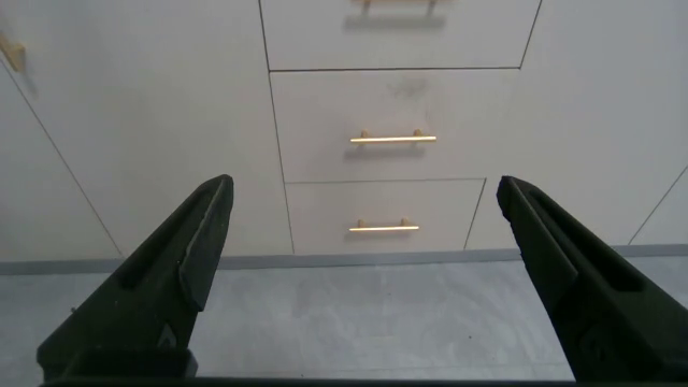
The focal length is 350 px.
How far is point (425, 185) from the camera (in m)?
0.767
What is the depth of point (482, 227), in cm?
87.4
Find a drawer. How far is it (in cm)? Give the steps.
Pixel: (435, 203)
Endpoints: (290, 219), (473, 214)
Size in pixels = √((473 − 290)² + (219 − 214)²) = 183 px
Actual size ≈ 43.6 cm
Distance from the camera = focal length × actual size ÷ size in pixels = 350 × 43.6 ÷ 183 = 83.4 cm
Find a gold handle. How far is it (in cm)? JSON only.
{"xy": [404, 227], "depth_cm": 84.1}
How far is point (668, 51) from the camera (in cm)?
60.2
